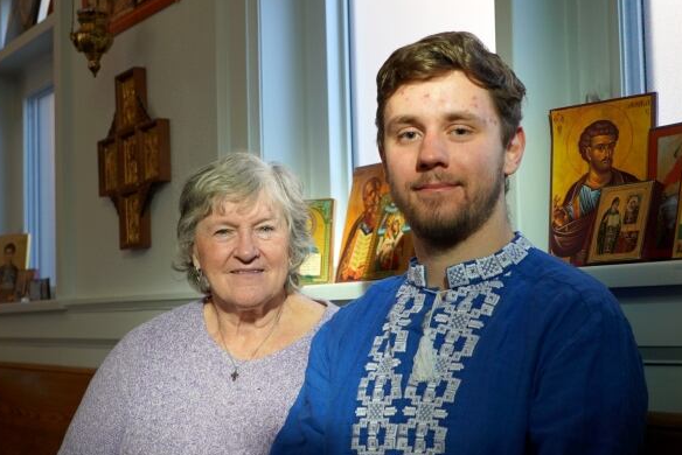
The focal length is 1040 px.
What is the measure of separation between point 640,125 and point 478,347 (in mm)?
724

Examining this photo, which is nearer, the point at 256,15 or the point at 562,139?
the point at 562,139

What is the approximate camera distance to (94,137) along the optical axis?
4.32 meters

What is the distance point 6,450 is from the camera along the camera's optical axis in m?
4.10

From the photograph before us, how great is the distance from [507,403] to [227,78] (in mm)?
1995

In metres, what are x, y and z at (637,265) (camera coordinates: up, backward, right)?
(-0.07, -2.02, 0.57)

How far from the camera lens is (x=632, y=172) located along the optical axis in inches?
86.2

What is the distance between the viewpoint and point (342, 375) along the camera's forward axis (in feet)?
6.52

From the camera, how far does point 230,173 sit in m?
2.59

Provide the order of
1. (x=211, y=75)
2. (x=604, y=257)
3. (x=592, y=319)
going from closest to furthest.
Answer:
(x=592, y=319), (x=604, y=257), (x=211, y=75)

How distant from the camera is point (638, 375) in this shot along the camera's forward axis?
5.29 ft

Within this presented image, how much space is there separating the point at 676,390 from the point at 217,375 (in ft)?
3.55

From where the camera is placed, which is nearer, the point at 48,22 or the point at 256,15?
the point at 256,15

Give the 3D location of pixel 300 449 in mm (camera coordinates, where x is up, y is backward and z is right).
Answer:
(-435, -2021, -79)

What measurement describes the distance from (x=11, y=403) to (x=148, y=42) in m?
1.55

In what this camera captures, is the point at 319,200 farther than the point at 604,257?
Yes

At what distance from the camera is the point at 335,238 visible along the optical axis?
3.19 metres

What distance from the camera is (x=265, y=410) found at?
2.44 meters

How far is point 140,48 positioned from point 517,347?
2646 millimetres

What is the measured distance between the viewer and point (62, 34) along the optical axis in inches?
178

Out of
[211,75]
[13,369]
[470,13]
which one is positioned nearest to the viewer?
[470,13]

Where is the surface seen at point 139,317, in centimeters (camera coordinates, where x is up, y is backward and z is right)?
(-33, -380, -74)

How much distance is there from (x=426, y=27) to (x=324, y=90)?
0.46 meters
